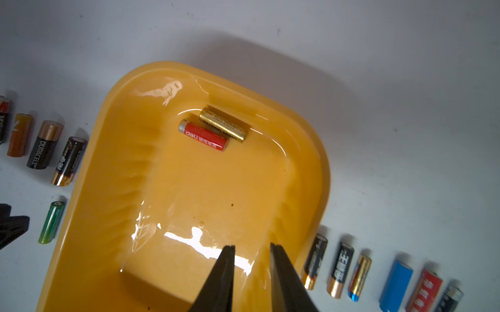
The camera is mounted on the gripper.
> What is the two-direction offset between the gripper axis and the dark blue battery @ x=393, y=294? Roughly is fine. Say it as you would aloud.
Right by five inches, down by four inches.
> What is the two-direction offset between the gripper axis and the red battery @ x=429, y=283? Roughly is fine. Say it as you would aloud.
Right by seven inches, down by four inches.
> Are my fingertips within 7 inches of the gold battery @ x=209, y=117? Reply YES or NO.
YES.
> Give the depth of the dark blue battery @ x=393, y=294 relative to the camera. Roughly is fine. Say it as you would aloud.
Seven inches.
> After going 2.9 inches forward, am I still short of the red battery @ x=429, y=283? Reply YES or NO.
NO.
